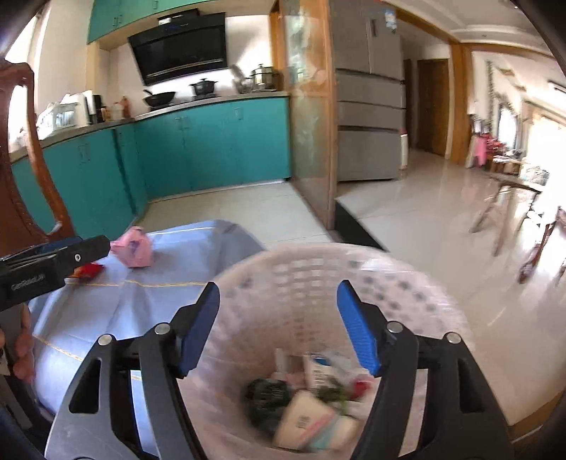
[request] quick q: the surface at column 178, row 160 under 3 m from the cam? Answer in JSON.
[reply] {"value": true}
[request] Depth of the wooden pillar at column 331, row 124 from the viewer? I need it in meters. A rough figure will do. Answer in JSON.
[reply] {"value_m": 0.9}
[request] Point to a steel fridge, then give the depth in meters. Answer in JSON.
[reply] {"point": [368, 106], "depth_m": 1.5}
